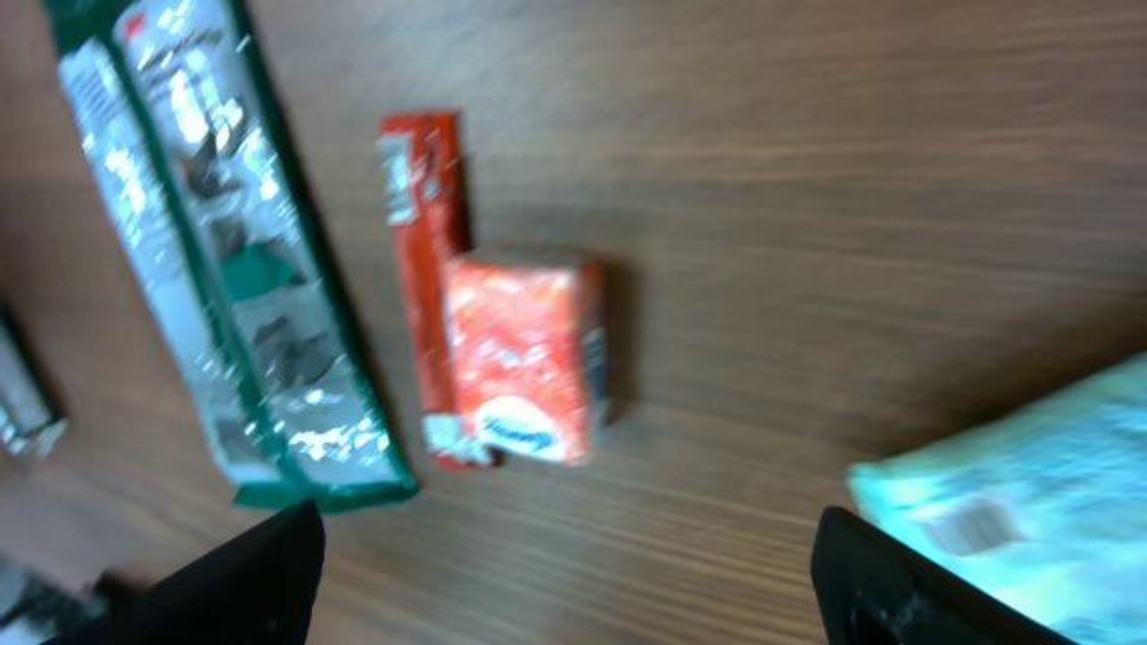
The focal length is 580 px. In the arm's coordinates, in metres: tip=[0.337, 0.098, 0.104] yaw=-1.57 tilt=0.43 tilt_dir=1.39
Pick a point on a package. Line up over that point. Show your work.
Package: at (189, 153)
Spot straight below the gripper: (712, 315)
Offset right in the image ≈ -0.234 m
Offset up in the image ≈ 0.047 m
Image right, in the arm's axes = (cos(yaw), sin(yaw)) = (cos(-1.57), sin(-1.57)) = (0.001, -1.000)
Image up, in the arm's axes = (-sin(yaw), cos(yaw)) = (1.000, 0.001)
Move = offset right * image right + offset up * image up = -0.234 * (0.001, -1.000) + 0.047 * (1.000, 0.001) = (0.047, 0.234) m
New position = tip + move = (0.337, 0.098) + (0.047, 0.234) = (0.384, 0.332) m
Distance to move = sqrt(0.047^2 + 0.234^2) = 0.239 m
Lined up before moving (within 0.02 m)? 0.239 >= 0.02, so no
